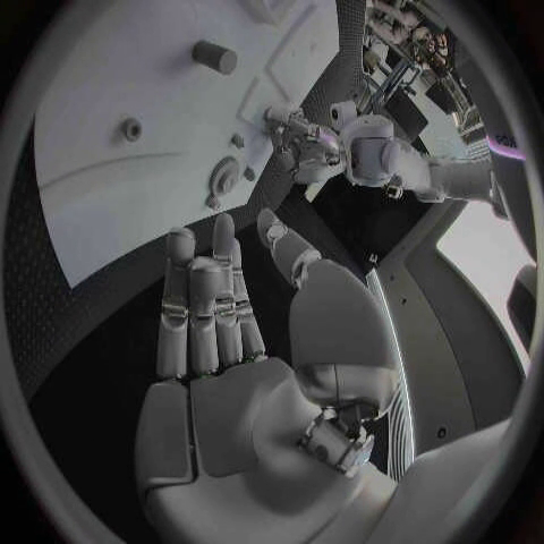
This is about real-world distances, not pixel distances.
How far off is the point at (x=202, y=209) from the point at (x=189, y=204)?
3.9 cm
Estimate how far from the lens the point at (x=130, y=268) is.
18.6 cm
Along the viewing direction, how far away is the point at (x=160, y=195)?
15.8 cm
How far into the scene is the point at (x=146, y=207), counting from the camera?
15.0 cm
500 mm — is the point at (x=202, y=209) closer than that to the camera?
yes
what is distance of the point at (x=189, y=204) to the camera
22.2 cm
